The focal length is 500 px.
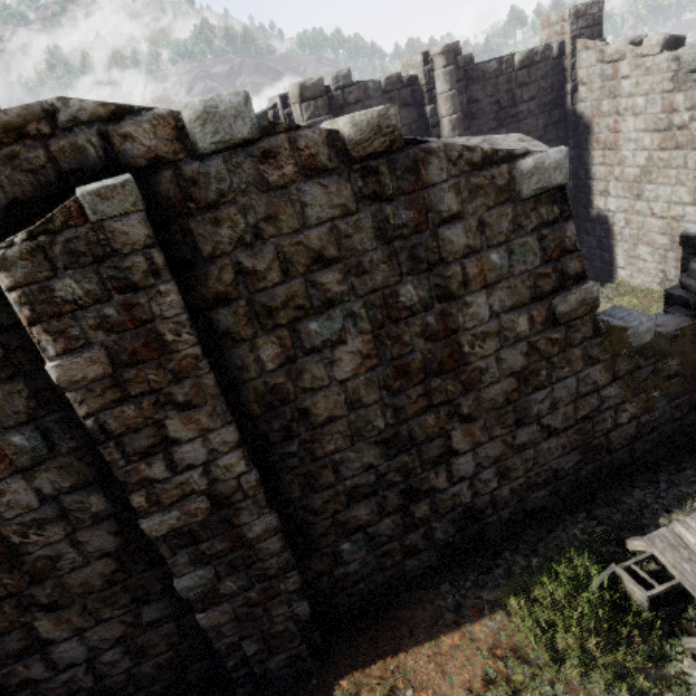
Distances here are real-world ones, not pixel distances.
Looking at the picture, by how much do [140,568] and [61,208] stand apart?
4277 millimetres

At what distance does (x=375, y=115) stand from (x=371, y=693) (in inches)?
279

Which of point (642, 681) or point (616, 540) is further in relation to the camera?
point (616, 540)

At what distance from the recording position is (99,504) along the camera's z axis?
18.2 ft

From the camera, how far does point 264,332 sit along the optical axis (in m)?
5.54

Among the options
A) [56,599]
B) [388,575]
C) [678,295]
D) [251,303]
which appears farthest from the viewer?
[678,295]

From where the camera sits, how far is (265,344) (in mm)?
5593

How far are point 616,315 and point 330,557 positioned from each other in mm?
5756

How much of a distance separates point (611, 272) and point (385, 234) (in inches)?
570

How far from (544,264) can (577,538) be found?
178 inches

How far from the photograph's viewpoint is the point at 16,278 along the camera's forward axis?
420 centimetres

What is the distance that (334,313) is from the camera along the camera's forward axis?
5756 millimetres

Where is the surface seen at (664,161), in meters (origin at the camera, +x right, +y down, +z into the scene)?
(8.85, -5.19, 13.93)

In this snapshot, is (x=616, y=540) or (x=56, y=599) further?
(x=616, y=540)

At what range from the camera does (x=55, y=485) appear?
5308mm

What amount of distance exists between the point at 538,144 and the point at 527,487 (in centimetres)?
513

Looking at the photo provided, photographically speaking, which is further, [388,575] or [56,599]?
[388,575]

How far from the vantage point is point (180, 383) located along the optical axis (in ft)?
16.4

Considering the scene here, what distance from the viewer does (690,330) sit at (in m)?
7.95

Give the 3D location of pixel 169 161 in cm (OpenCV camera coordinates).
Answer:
(-165, -172, 465)

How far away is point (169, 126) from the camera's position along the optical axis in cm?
456

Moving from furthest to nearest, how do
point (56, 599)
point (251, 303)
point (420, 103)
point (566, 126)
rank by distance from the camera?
point (566, 126) → point (420, 103) → point (56, 599) → point (251, 303)

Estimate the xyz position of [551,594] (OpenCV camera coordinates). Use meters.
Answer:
(2.78, 3.37, 6.69)
